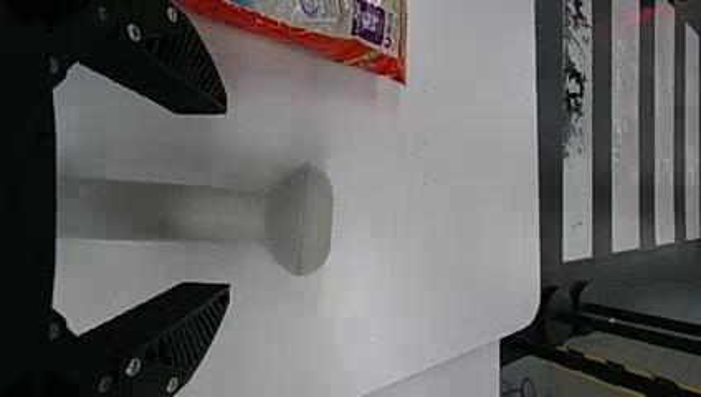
From where the camera is, is pixel (531, 96) the more distant one compared to pixel (382, 60)? Reply YES or NO.
=> YES.
Checking: how far is pixel (230, 55) from my camera right now?
=> 24.2 cm.
Which is farther away in this picture, pixel (86, 263) or pixel (301, 379)?
=> Pixel (301, 379).
checking depth order, pixel (597, 305) or pixel (462, 311) nearer the camera?
=> Pixel (462, 311).
Quick check: how far is pixel (597, 305) from pixel (462, 311)?
=> 233.6 cm.
Work out how far pixel (230, 55) is from pixel (531, 96).
=> 39.0 cm.
Can you measure pixel (382, 60) to pixel (301, 379)?
=> 25.3 cm.
